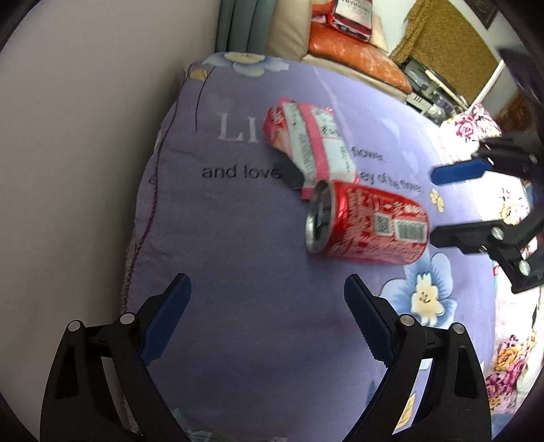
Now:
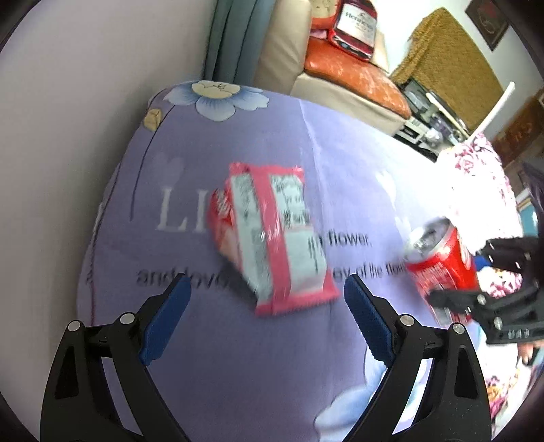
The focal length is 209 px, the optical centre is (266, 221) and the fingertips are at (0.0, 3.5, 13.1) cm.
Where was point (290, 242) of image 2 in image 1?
[327, 146]
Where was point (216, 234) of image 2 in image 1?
[271, 135]
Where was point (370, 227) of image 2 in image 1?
[383, 152]
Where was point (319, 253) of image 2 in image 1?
[349, 157]
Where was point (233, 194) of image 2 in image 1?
[284, 110]
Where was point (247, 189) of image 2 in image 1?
[294, 109]
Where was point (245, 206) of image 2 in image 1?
[294, 119]
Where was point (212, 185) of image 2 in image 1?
[259, 114]
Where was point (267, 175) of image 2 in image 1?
[307, 105]
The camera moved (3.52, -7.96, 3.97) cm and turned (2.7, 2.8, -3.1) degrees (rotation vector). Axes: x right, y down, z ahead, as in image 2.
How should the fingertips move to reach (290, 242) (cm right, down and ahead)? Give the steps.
Same point in image 1: (327, 146)
Lens distortion: too large to triangulate
Depth by eye ≈ 15.0 cm
Right of the camera = (x - centre x) × depth / focal length = (290 - 266) × 15.0 / 209 = 1.7 cm
Down from the camera = (y - centre y) × depth / focal length = (242 - 221) × 15.0 / 209 = 1.5 cm
From the fingertips = (right, down, depth) - fingertips = (1.7, 1.5, 15.0) - (0.0, 3.5, 13.1) = (1.7, -2.0, 1.9) cm
Between the fingers? no
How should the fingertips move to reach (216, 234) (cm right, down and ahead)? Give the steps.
Same point in image 1: (271, 135)
Lens distortion: small
Corrected for the turn = (271, 135) rotated by (-2.7, -2.8, 3.1) degrees = (265, 146)
Disparity in y = 146 - 234 = -88 px
Pixels from centre = 146 - 221 = -75 px
Depth = (focal length × move down - pixels from centre × move ahead) / disparity = (209 × (-7.96) - (-75) × 3.97) / (-88) = (-1663.64 - (-297.75)) / (-88) = -1365.89 / (-88) = 15.5 cm
Right of the camera = (x - centre x) × depth / focal length = (216 - 266) × 15.5 / 209 = -3.7 cm
Down from the camera = (y - centre y) × depth / focal length = (234 - 221) × 15.5 / 209 = 1.0 cm
From the fingertips = (right, down, depth) - fingertips = (-3.7, 1.0, 15.5) - (0.0, 3.5, 13.1) = (-3.7, -2.5, 2.4) cm
Between the fingers? no
